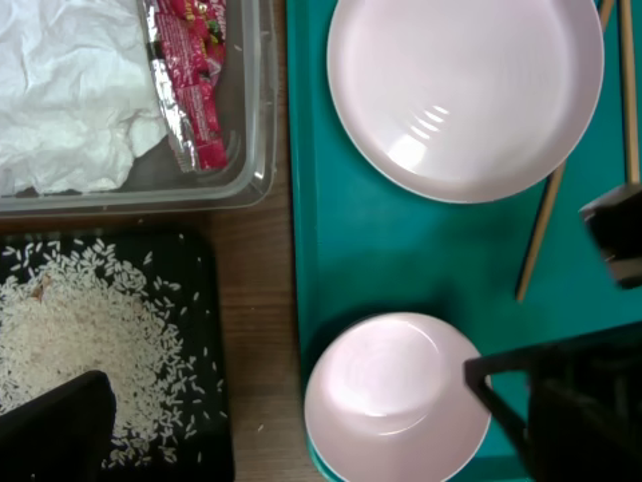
Question: I'm teleoperating. How do I nudge the gripper in its own frame to get to the plate at (466, 75)?
Answer: 9.9 cm to the right / 4.4 cm up / 25.1 cm forward

Question: Does aligning the hand with the small white bowl at (395, 414) involve moving right? Answer yes or no.
Answer: yes

Question: With 20 cm more along my pointing direction, would I still be short of the small white bowl at (395, 414)? Answer yes or no.
Answer: no

Question: Using the camera on my hand, how far up or down is the small white bowl at (395, 414) from where I point?
Answer: 18.1 cm down

